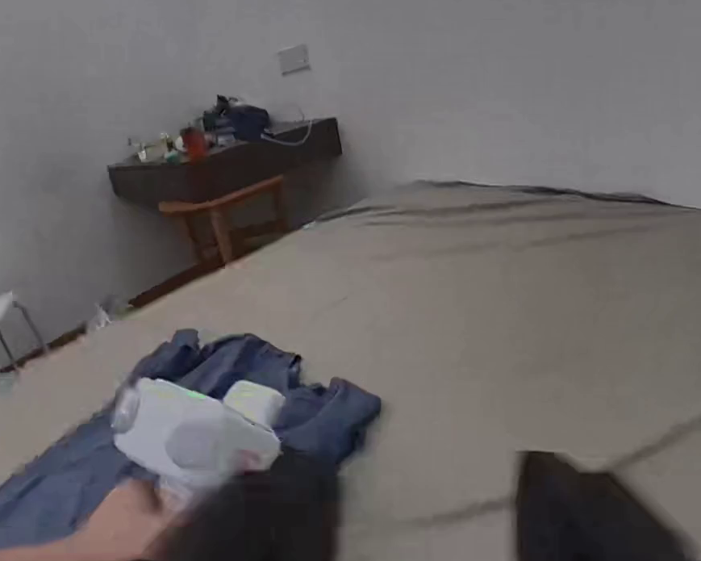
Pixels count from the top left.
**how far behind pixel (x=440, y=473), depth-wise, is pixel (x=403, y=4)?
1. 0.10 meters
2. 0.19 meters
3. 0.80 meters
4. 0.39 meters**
3.

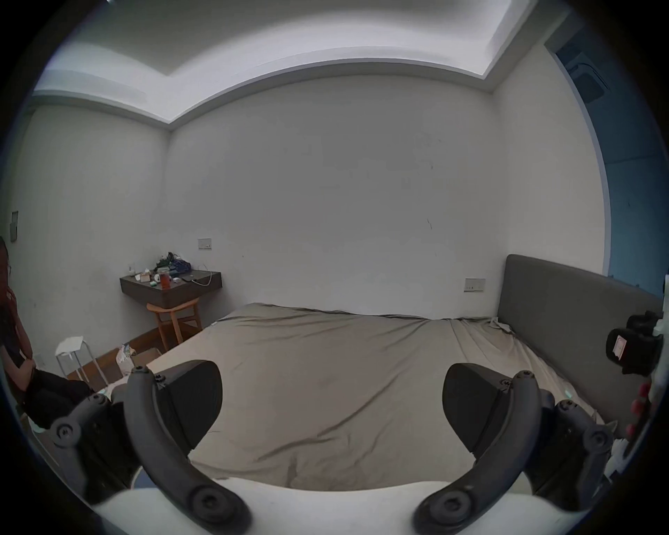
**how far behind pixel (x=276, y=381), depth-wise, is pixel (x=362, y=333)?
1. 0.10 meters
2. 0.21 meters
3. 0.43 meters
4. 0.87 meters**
3.

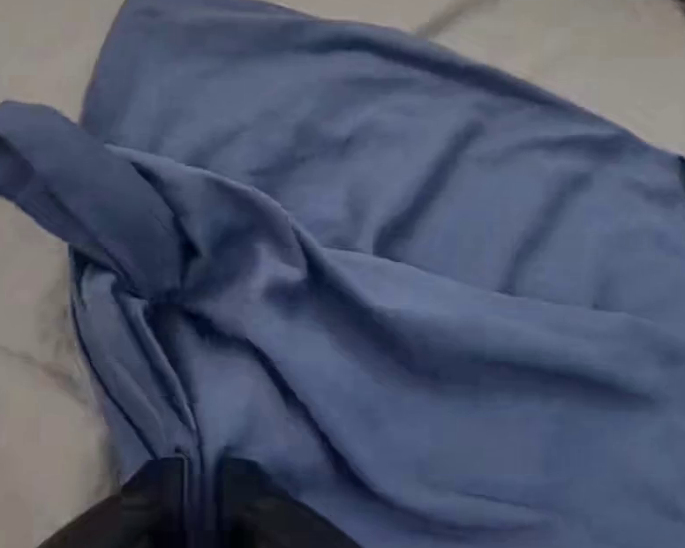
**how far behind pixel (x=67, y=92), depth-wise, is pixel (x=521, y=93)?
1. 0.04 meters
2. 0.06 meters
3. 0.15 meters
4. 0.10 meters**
4.

